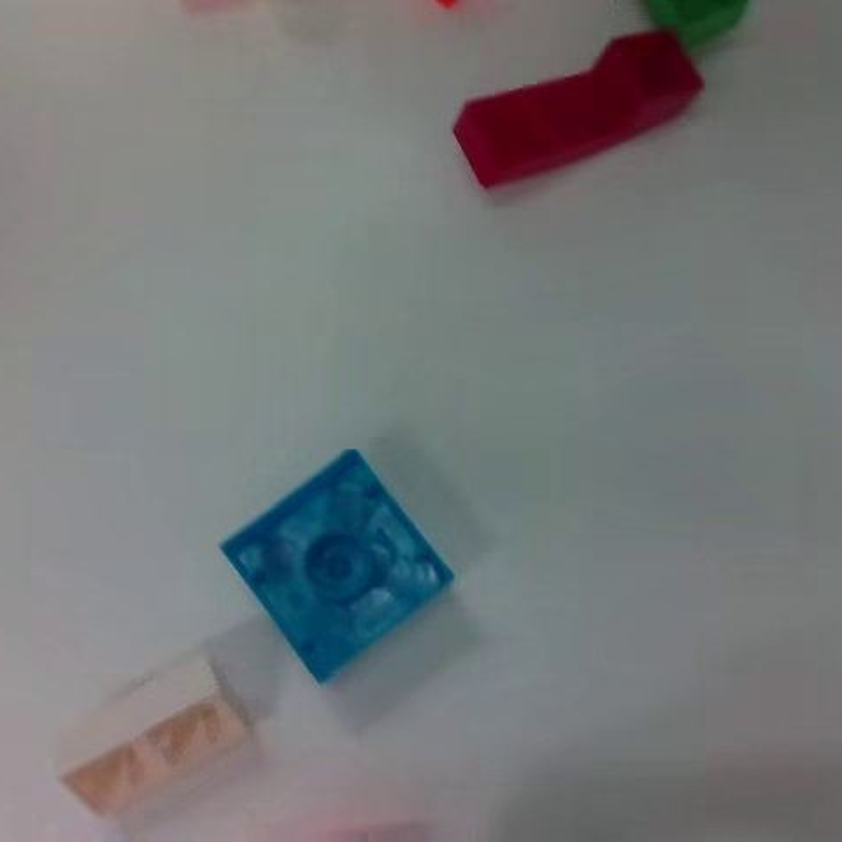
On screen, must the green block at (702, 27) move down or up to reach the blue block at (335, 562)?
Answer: down
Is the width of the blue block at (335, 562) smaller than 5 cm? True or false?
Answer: true
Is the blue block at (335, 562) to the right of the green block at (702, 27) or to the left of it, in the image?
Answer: left
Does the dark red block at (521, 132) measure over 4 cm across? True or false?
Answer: false
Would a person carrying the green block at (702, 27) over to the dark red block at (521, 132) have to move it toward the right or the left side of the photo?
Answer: left
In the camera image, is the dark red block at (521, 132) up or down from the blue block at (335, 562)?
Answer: up
